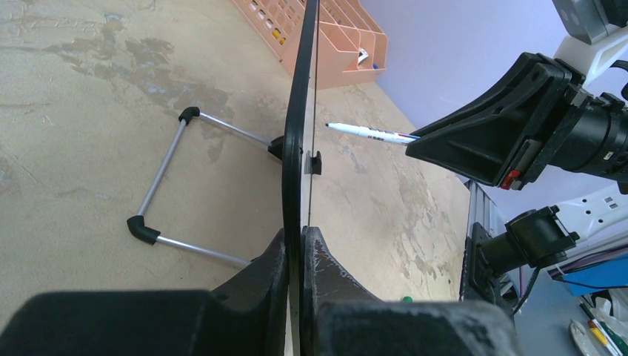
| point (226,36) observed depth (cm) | 46.5 |
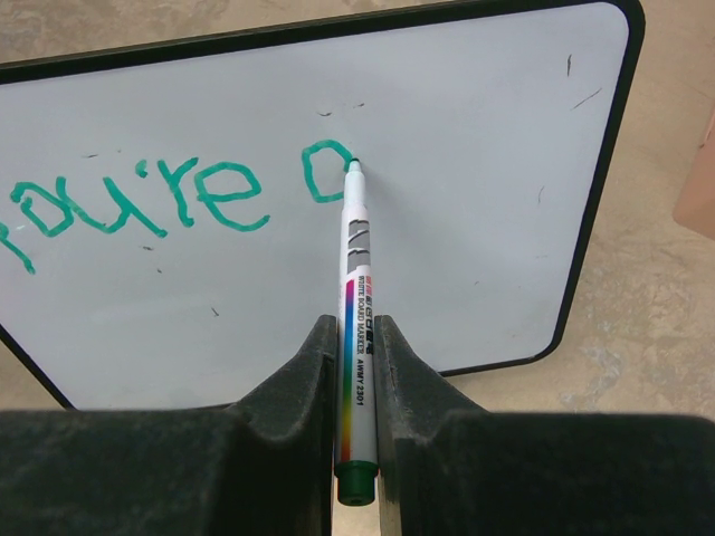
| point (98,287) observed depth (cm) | 23.1 |
